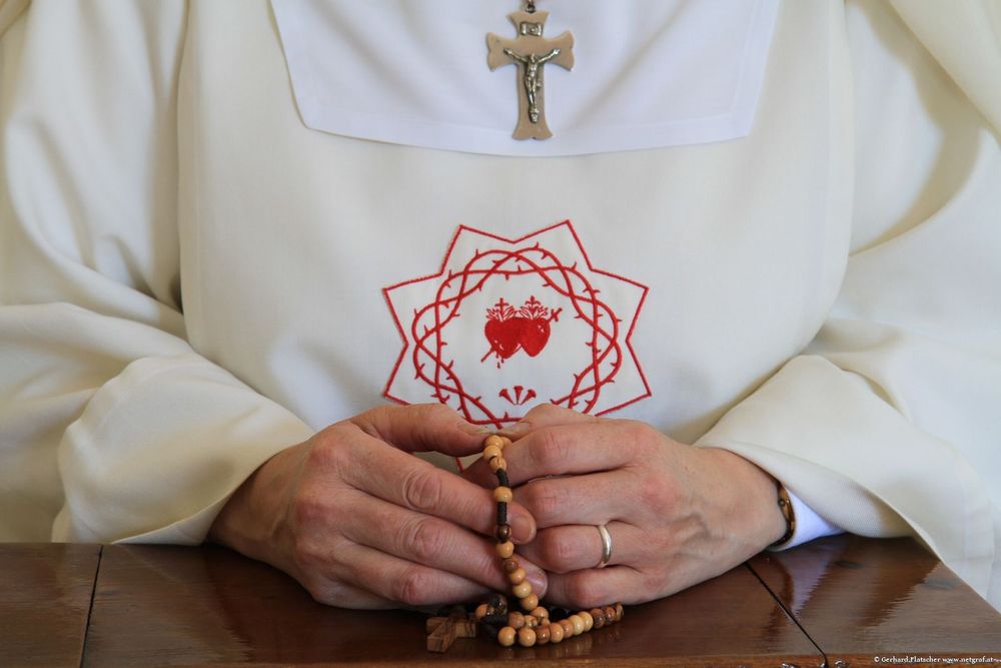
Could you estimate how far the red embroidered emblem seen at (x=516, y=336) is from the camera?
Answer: 92.4 centimetres
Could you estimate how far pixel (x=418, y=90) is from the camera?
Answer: 95.2 centimetres
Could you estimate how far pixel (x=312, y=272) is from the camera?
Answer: 94.1 centimetres
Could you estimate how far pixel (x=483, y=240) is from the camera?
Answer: 93.8 centimetres
